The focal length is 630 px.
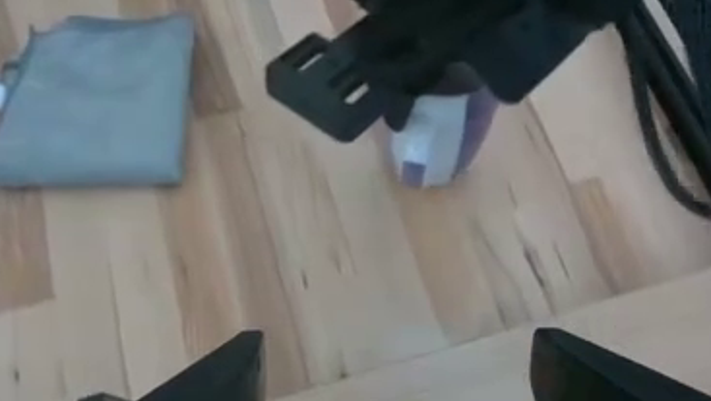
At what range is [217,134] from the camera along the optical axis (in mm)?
509

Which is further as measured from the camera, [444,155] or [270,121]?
[270,121]

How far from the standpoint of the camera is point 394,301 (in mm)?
447

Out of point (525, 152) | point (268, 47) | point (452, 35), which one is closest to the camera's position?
point (452, 35)

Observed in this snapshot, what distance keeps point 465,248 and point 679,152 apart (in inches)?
7.29

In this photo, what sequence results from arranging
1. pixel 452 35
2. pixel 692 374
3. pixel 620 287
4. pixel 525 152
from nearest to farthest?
1. pixel 452 35
2. pixel 692 374
3. pixel 620 287
4. pixel 525 152

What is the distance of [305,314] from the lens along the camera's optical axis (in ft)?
1.46

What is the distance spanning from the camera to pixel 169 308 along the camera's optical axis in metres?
0.45

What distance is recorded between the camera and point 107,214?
481mm

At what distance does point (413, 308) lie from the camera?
445 millimetres

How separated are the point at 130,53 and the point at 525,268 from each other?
0.36 metres

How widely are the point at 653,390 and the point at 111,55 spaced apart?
52.7 cm

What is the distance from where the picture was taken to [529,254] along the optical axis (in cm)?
46.0

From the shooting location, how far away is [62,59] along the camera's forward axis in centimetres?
52.7

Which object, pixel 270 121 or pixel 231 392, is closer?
pixel 231 392

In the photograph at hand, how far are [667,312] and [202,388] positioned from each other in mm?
384

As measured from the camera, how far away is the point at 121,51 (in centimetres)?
52.5

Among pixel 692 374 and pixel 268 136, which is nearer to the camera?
pixel 692 374

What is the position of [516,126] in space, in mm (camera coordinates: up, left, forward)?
(57, -127, 506)

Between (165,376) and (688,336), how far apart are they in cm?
34.3

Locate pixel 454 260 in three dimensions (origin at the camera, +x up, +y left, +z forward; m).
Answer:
(-0.044, -0.072, 0.459)

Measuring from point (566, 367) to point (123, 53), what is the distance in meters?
0.51

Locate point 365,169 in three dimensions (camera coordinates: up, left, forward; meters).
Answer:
(0.023, -0.007, 0.492)
